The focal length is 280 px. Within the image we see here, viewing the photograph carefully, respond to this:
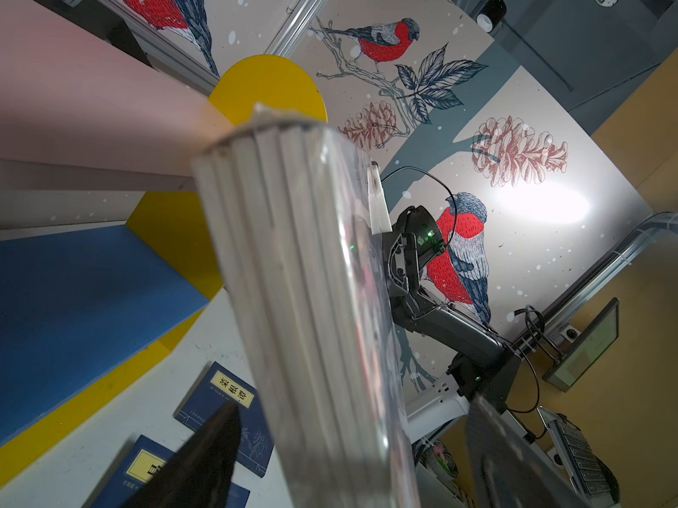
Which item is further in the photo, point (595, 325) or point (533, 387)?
point (533, 387)

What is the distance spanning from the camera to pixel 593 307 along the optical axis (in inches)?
30.60

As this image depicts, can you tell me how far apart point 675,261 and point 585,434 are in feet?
1.811

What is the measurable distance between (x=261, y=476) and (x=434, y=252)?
48.0cm

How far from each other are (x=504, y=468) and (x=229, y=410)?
7.7 centimetres

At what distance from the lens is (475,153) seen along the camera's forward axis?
717mm

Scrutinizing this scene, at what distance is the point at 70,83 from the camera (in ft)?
0.585

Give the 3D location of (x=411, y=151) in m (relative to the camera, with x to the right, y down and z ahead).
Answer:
(0.193, -0.255, 0.745)

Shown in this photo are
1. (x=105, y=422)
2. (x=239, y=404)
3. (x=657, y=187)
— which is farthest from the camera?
(x=657, y=187)

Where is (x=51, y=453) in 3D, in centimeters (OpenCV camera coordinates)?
(-35.3, 23.0, 37.5)

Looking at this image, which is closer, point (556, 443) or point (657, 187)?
point (556, 443)

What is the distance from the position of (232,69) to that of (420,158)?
481 mm

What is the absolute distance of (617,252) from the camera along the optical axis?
0.710m

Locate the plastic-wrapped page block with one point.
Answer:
(298,286)

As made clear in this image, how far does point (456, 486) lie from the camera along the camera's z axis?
92.7 centimetres

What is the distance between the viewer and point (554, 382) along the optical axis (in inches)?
27.32

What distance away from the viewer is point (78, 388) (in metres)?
0.312

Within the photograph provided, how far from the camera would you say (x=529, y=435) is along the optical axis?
771 millimetres
